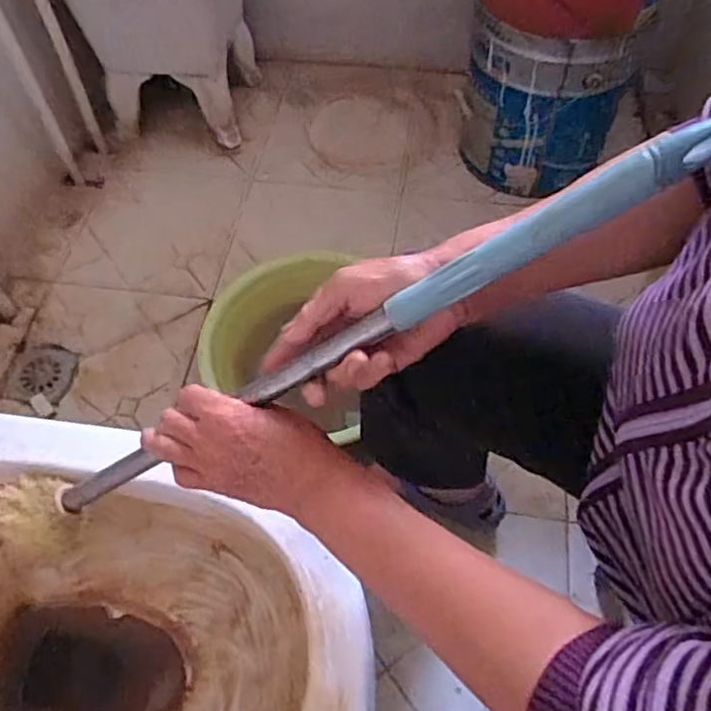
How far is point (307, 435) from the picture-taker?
1.450ft

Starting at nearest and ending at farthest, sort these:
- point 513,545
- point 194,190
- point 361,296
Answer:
1. point 361,296
2. point 513,545
3. point 194,190

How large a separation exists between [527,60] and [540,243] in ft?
2.372

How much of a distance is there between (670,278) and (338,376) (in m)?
0.212

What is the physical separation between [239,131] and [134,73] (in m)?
0.217

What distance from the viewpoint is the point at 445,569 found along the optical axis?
38.3cm

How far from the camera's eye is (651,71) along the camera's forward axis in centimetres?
101.7

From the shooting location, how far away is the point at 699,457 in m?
0.318

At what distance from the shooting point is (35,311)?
1.120 metres

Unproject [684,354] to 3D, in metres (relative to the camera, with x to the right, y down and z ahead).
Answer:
(0.168, -0.001, 0.342)

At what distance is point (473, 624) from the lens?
36.6 centimetres

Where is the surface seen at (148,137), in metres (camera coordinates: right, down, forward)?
(-0.408, -0.429, 1.275)

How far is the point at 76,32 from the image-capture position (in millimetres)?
1099

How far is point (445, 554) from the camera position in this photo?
0.389 m

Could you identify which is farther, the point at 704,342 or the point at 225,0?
the point at 225,0

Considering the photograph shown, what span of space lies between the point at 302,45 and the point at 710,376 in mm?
1293

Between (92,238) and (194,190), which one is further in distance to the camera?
(194,190)

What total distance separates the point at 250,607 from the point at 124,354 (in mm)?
579

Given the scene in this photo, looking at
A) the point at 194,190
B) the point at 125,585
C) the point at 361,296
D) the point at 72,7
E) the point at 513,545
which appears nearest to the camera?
the point at 361,296

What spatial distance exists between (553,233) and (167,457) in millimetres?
294

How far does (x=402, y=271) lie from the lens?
0.418m

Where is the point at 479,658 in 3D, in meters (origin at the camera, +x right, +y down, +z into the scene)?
(0.066, 0.160, 0.361)

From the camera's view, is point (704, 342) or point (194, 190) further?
point (194, 190)
